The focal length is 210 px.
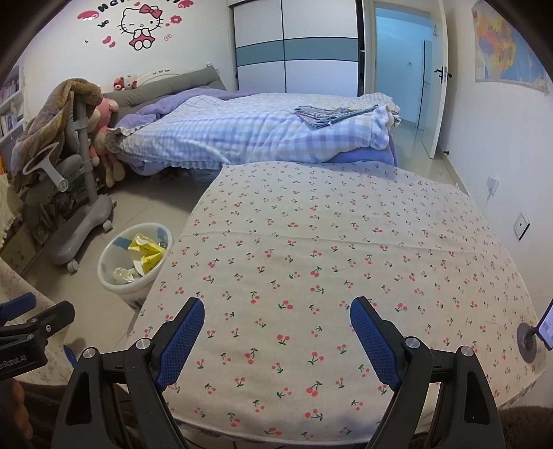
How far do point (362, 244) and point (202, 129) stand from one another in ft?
2.443

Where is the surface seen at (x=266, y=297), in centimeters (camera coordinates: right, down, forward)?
(-1.4, 6.9, 26.2)

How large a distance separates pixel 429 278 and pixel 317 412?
0.250 meters

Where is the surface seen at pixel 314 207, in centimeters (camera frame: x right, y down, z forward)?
(7.0, -7.0, 40.4)

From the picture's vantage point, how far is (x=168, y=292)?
279 mm

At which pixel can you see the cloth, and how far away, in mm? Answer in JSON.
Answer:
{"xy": [328, 249], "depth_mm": 319}

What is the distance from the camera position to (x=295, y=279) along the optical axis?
0.929 feet

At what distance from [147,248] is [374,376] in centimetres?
41.4

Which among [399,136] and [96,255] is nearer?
[96,255]

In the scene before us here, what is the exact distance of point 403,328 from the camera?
21.4 cm

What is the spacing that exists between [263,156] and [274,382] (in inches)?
23.41

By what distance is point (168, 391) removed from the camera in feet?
0.555

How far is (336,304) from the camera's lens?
24.9 cm

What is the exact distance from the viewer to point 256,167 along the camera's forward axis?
0.549 meters

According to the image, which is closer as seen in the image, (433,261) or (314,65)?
(433,261)

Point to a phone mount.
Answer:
(529, 340)

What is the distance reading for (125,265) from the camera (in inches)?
16.52

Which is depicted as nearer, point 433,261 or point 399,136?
point 433,261

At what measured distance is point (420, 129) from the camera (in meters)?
2.721
